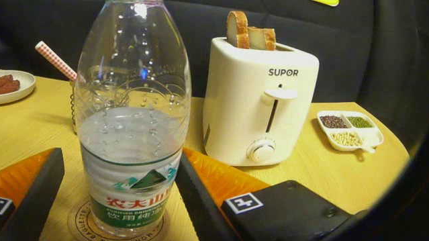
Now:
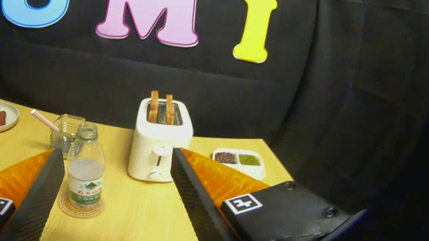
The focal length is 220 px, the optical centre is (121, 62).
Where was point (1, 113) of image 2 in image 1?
[13, 83]
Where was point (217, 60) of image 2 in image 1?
[287, 2]
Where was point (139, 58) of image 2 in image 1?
[195, 0]
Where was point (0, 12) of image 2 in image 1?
out of view
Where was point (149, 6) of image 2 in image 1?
out of view
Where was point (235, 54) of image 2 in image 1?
out of view
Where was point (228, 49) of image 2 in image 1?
out of view
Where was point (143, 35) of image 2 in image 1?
out of view
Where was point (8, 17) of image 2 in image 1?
out of view
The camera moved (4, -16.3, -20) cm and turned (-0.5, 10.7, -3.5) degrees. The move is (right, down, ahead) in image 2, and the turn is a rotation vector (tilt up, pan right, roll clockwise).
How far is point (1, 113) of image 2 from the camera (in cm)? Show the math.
Same point in image 1: (13, 83)
Lens distortion: too large to triangulate
Estimated depth ≈ 64.0 cm
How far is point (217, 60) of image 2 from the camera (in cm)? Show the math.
Same point in image 1: (287, 2)
Lens distortion: too large to triangulate
Estimated depth ≈ 72.9 cm
